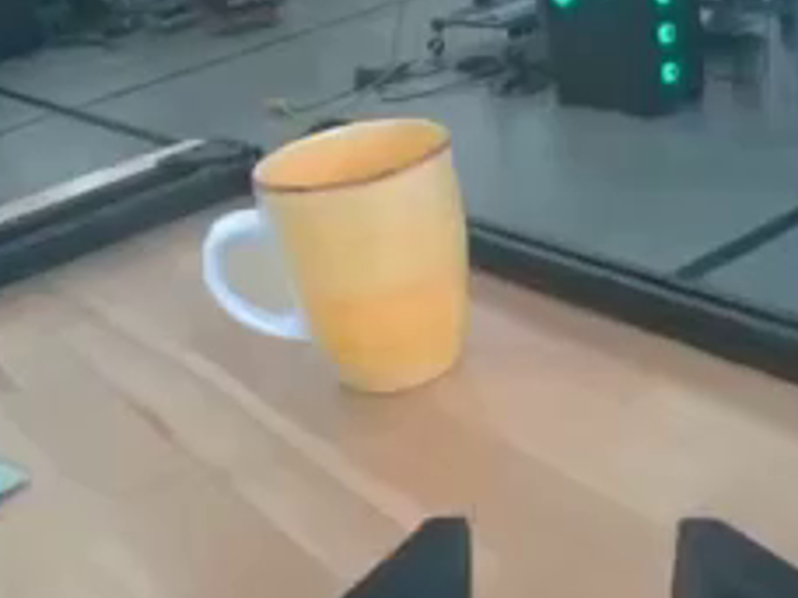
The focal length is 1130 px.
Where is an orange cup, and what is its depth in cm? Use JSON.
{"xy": [362, 215], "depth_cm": 46.5}
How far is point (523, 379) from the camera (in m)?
0.51
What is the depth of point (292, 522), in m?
0.44
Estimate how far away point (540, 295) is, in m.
0.59
